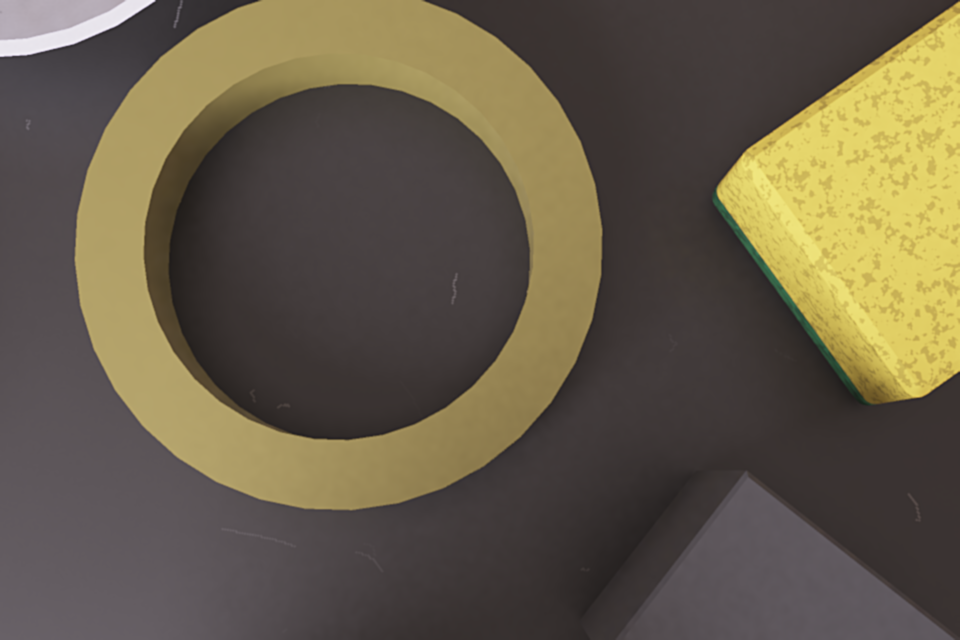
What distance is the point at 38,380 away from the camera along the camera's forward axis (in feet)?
1.063

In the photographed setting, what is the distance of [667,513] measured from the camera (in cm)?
31.3

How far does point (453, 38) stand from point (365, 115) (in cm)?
3.2

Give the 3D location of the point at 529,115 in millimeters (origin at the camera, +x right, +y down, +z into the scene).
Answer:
(10, -40, 305)

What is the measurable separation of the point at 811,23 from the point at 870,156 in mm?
55

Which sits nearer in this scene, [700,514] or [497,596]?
[700,514]

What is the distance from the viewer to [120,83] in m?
0.330

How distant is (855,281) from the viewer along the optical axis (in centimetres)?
28.4

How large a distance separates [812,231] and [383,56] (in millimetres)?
90

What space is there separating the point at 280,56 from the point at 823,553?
0.461 ft

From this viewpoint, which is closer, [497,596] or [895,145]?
[895,145]

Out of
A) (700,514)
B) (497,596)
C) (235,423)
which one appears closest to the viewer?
(700,514)

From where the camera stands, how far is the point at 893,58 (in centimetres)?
28.9

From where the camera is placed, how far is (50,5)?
1.053 ft

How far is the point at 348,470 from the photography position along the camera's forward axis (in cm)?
29.8

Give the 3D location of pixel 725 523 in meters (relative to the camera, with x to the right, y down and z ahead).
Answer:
(0.041, 0.034, 0.257)

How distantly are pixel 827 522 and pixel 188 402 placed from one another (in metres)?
0.132

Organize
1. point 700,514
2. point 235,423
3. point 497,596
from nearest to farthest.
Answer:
point 700,514 → point 235,423 → point 497,596

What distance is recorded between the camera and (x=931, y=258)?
0.934 feet

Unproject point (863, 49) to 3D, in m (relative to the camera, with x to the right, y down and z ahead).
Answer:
(0.081, -0.057, 0.330)

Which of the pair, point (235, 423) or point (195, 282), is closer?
point (235, 423)

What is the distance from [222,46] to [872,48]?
136 millimetres

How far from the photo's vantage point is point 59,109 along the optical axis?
1.081ft
